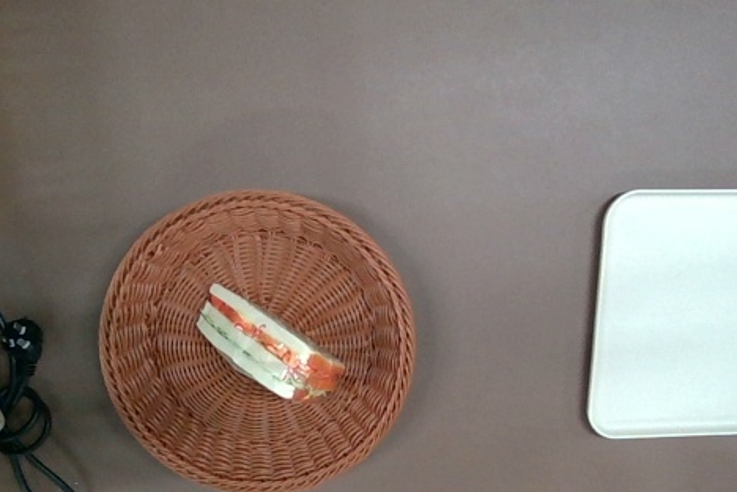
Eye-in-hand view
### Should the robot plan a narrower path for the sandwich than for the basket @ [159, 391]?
yes

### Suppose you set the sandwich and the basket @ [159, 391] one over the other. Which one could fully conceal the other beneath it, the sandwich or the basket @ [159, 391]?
the basket

